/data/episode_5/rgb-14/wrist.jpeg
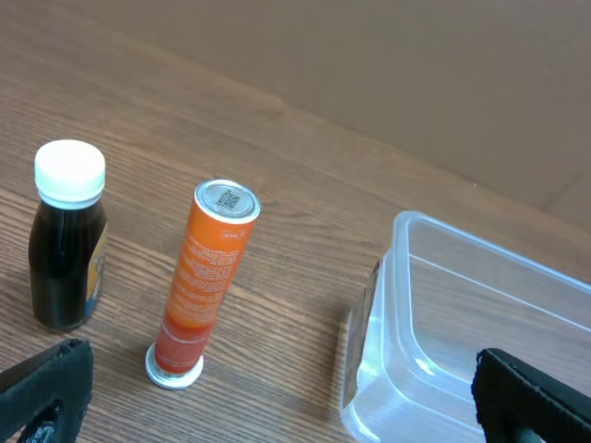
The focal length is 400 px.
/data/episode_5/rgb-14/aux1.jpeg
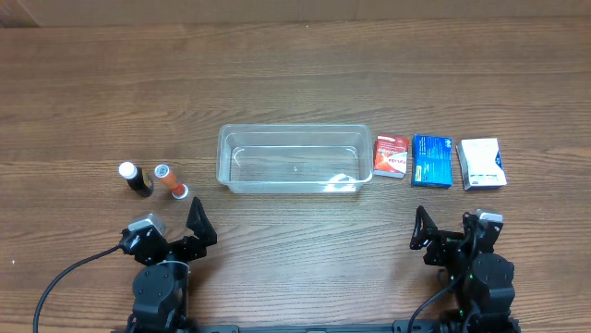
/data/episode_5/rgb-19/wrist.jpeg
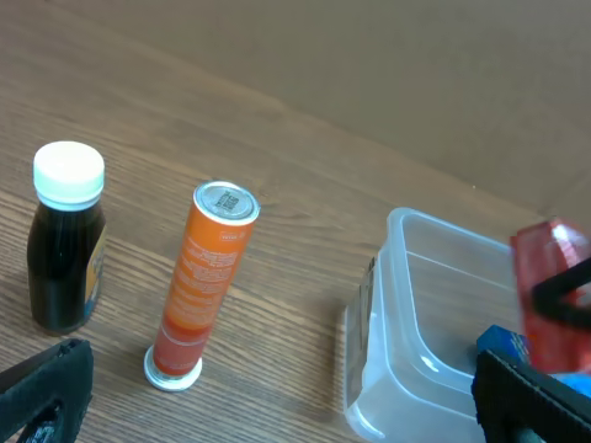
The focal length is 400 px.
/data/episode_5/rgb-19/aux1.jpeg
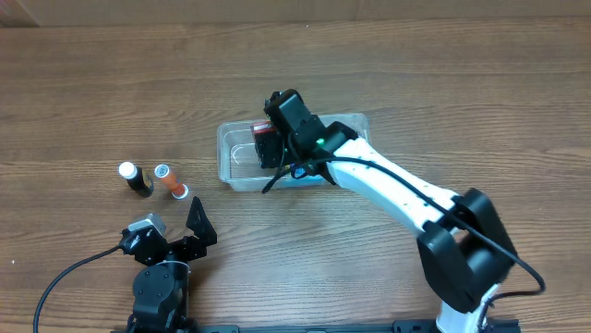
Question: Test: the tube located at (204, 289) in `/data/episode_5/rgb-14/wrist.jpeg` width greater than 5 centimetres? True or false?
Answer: false

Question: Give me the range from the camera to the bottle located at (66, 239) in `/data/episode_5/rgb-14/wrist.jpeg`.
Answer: approximately 19.0 centimetres

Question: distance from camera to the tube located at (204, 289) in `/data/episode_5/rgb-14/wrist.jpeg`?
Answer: approximately 17.9 centimetres

